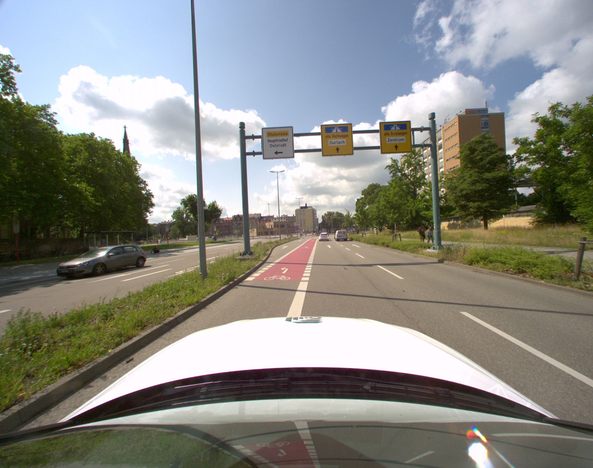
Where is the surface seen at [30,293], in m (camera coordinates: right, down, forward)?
(-9.50, 2.10, 7.80)

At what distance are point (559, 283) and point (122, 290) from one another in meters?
11.9

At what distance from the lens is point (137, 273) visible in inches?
432

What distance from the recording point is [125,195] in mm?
33986

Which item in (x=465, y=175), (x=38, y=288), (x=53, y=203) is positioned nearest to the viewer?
(x=38, y=288)

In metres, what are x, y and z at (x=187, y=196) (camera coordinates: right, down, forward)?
(-24.86, -7.93, 48.93)

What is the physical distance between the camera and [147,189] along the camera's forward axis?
4101 cm

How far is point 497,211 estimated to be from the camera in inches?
915

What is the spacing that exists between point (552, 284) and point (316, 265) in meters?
7.25

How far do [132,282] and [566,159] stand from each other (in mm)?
13837

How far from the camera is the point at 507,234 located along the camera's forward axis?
57.7 feet

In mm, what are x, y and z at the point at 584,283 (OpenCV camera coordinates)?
(6413, 1142, 5008)

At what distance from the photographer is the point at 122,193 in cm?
3348

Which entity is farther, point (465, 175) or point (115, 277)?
point (465, 175)

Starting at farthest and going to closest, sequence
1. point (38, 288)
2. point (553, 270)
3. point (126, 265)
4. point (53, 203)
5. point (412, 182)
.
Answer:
point (412, 182)
point (53, 203)
point (126, 265)
point (38, 288)
point (553, 270)

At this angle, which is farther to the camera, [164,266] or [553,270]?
[164,266]

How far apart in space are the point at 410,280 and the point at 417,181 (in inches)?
1547

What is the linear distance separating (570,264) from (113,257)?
62.2ft

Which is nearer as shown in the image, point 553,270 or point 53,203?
point 553,270

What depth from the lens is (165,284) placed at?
650 centimetres

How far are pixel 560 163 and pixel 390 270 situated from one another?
5.34 metres

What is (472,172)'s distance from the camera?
78.9ft

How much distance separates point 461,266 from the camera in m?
8.86
